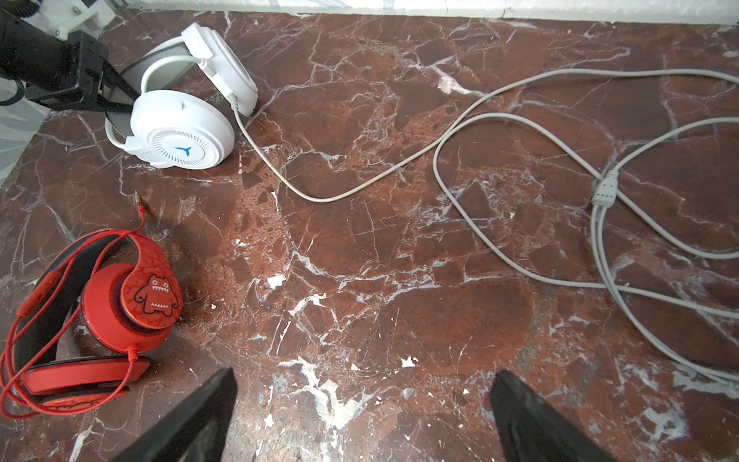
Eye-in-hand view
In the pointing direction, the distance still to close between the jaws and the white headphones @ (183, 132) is 245 mm.
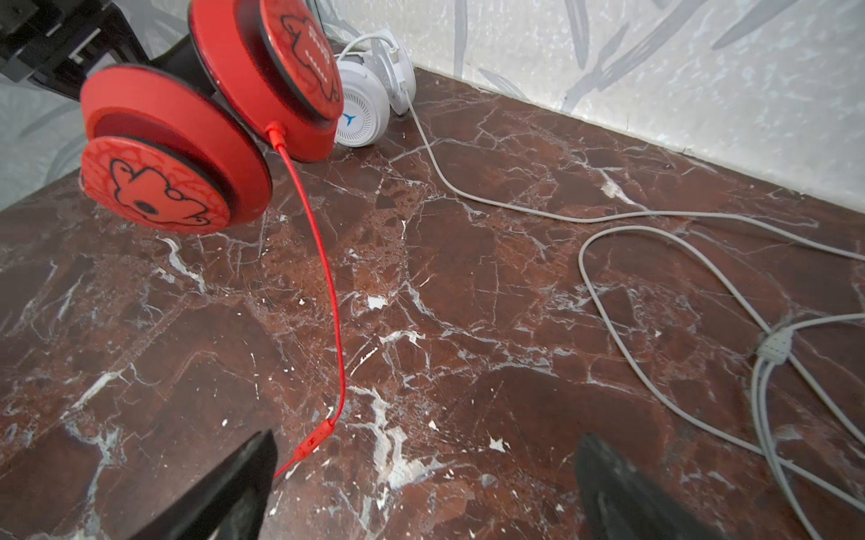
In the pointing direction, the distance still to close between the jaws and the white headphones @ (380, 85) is 374 mm.
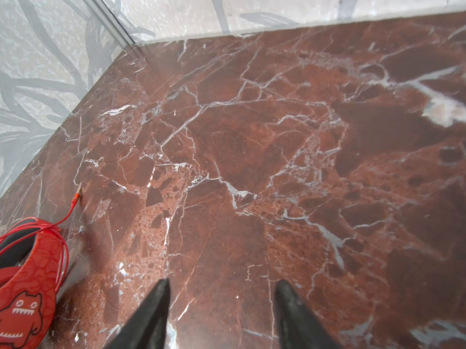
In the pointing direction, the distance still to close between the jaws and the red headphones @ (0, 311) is 43 mm.
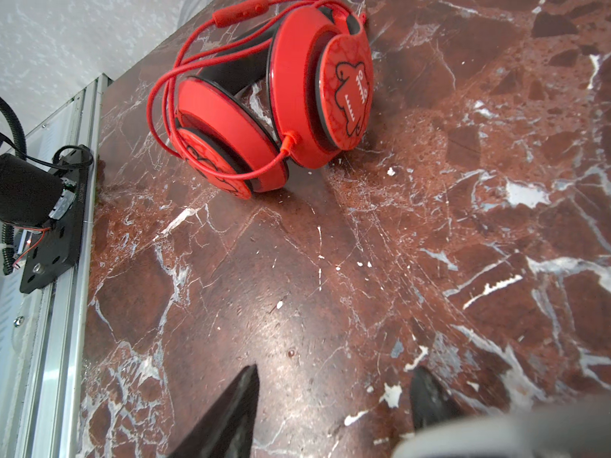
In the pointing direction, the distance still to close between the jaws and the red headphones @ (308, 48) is 101 mm.
